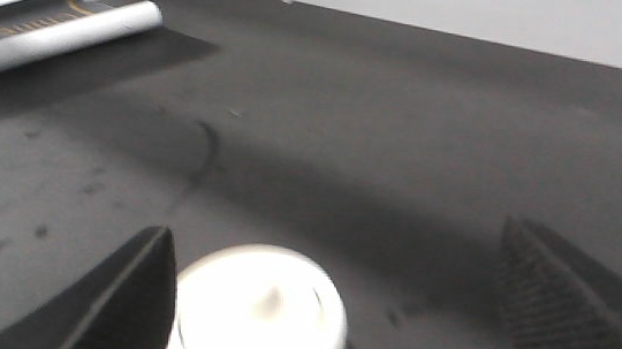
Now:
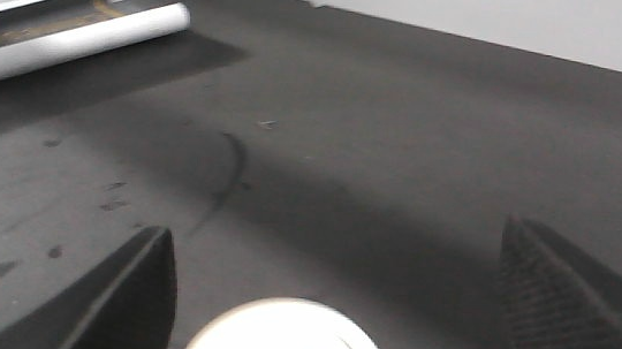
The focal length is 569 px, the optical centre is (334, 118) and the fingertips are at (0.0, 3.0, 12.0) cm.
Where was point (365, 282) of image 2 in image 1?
[330, 246]
